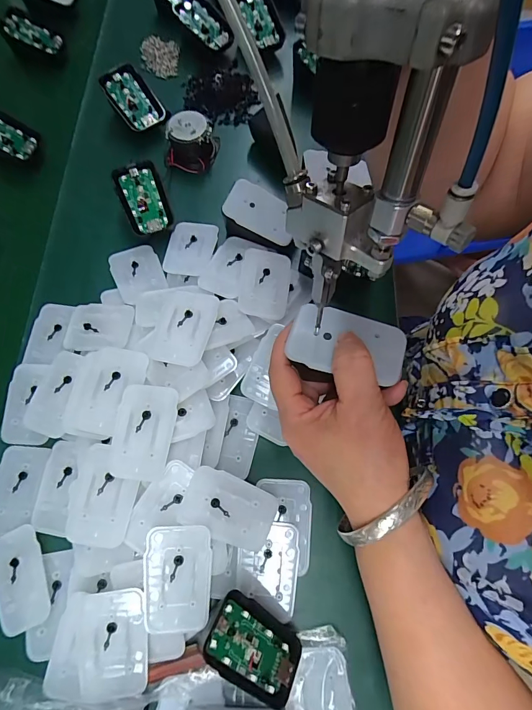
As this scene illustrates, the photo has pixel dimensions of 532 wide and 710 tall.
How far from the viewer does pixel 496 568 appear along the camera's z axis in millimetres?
191

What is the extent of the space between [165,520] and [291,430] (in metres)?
0.127

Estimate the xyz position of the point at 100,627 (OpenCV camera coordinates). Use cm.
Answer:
(-11.2, 18.4, 24.4)

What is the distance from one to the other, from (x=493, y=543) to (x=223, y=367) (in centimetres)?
21.4

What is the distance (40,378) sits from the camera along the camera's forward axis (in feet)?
1.077

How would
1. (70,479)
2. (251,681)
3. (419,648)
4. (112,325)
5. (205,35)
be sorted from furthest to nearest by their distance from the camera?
1. (205,35)
2. (112,325)
3. (70,479)
4. (251,681)
5. (419,648)

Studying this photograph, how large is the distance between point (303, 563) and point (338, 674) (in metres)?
0.073

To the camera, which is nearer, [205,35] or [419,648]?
[419,648]

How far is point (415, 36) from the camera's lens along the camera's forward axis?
4.03 inches

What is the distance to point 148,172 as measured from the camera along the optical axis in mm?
380

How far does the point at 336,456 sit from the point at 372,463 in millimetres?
19

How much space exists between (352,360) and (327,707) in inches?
9.38

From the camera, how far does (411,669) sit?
190 millimetres

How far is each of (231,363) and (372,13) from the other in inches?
9.45

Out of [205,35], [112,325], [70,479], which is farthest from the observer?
[205,35]

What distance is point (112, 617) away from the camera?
9.65 inches

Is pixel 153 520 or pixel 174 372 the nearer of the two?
pixel 153 520

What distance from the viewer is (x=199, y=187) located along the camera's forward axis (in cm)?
41.8

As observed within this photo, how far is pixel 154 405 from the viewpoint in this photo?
11.27 inches

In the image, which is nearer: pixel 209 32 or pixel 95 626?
pixel 95 626

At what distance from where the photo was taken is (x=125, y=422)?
0.924 ft

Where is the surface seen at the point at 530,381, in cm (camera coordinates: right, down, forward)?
(14.2, 1.5, 20.6)

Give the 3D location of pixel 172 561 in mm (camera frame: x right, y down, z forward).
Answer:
(-66, 145, 255)
